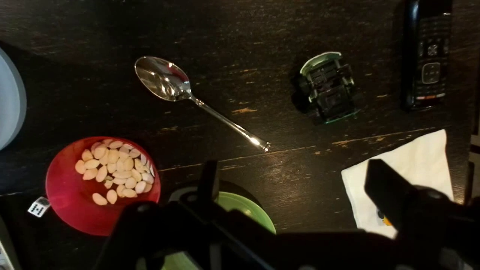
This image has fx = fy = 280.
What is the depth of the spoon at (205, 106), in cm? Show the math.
Physical size: about 19.6 cm
Edge pixels: (136, 60), (268, 148)
Size in pixels = sqrt((268 - 136)^2 + (148 - 60)^2) = 159 px
Distance from the camera = focal length * physical size / size in pixels = 280 * 19.6 / 159 = 34.5 cm
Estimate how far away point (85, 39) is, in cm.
31.2
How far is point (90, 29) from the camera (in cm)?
31.0
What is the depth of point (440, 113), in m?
0.396
